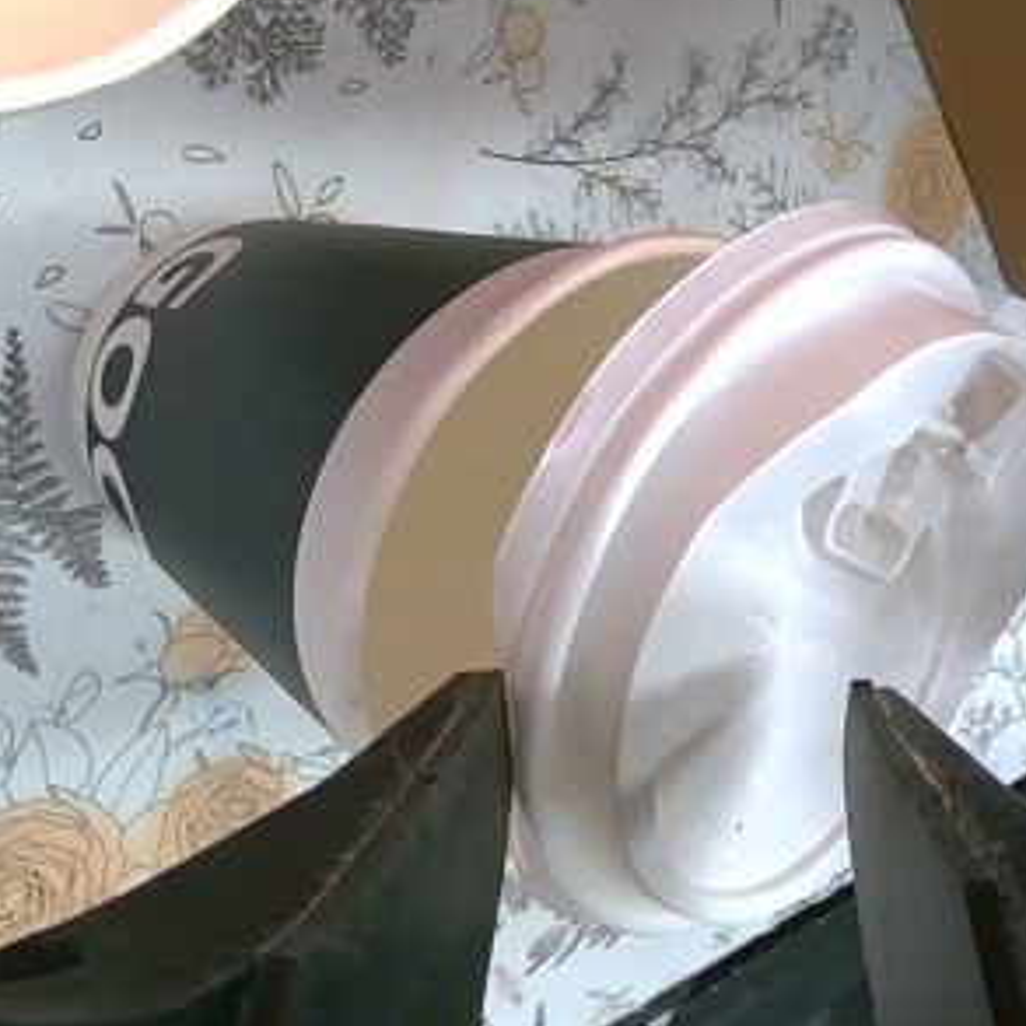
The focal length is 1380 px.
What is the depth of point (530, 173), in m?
0.29
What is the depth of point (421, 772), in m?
0.11
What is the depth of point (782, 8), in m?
0.33
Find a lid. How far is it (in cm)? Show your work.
Location: (782, 505)
Edges: (554, 895), (948, 257)
Apparent span = √((948 − 554)² + (895 − 257)²) = 750 px
Real span ≈ 8.4 cm
Distance = focal length × real span ÷ apparent span = 1380 × 8.4 ÷ 750 = 15.5 cm
